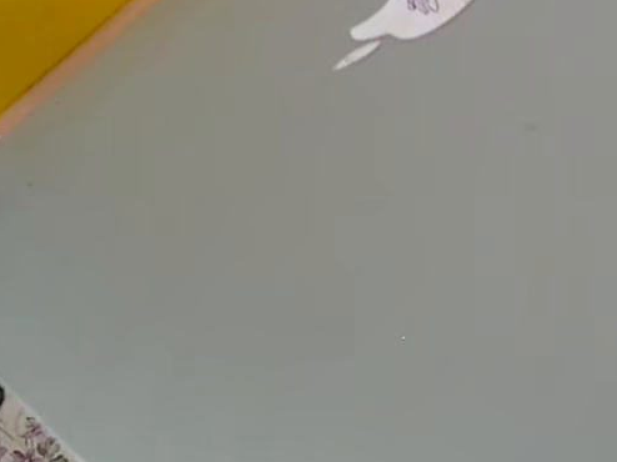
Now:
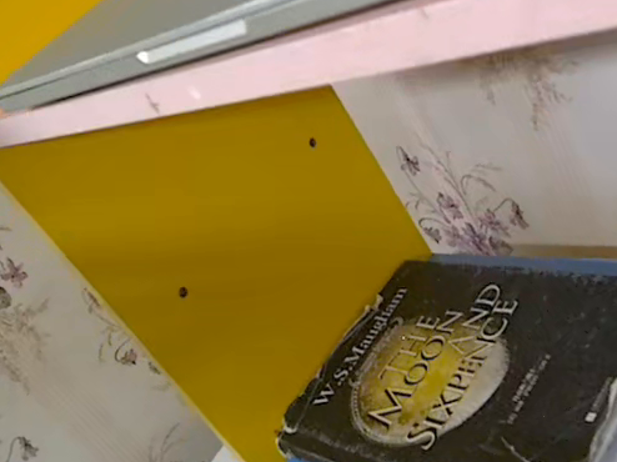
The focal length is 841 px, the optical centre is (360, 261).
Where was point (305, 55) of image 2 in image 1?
moved
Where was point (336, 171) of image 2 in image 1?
hidden
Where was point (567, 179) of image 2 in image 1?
out of view
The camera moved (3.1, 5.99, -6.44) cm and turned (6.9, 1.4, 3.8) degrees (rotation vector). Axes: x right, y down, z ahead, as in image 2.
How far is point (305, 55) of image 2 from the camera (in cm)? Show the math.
Same point in image 1: it moved, so can't triangulate
Depth by eye ≈ 20.3 cm
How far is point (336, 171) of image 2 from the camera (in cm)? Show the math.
Same point in image 1: hidden, so can't triangulate
Depth by eye ≈ 56.3 cm
